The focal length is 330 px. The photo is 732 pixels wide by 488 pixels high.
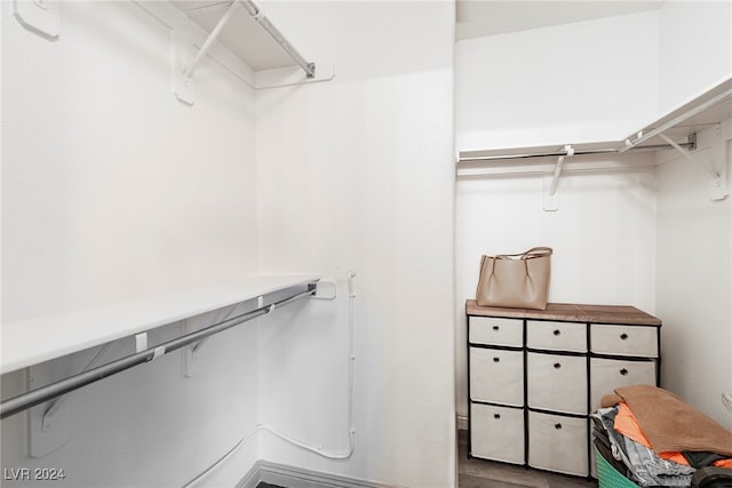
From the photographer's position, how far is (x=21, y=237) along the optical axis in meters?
0.77

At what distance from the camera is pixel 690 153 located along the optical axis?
1492mm

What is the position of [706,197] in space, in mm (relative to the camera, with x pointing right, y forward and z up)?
(1503, 1437, 207)

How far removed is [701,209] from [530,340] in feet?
3.14

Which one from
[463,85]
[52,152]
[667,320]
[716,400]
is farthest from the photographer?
[463,85]

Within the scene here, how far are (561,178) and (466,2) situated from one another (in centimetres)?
112

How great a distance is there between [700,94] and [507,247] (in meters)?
1.11

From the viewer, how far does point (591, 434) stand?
1.63 meters

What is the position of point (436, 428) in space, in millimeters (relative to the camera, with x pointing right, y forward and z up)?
(322, 1489, -843)

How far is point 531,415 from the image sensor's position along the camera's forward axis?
171 cm

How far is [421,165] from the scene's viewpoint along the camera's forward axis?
1.50 m

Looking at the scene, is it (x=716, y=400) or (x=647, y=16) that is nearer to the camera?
(x=716, y=400)

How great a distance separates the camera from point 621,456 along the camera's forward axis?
123 cm

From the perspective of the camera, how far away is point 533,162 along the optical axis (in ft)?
6.42

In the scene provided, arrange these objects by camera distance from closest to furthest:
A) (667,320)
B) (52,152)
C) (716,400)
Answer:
(52,152), (716,400), (667,320)

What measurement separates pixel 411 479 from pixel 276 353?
869 mm

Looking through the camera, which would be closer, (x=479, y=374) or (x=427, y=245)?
(x=427, y=245)

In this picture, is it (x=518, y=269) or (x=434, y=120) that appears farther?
(x=518, y=269)

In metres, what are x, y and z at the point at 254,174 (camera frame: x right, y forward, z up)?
(-0.57, 1.66, 0.36)

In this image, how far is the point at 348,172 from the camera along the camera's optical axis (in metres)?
1.57

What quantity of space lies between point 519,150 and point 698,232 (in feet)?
2.84

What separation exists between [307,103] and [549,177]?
146cm

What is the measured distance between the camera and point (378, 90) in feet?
5.03
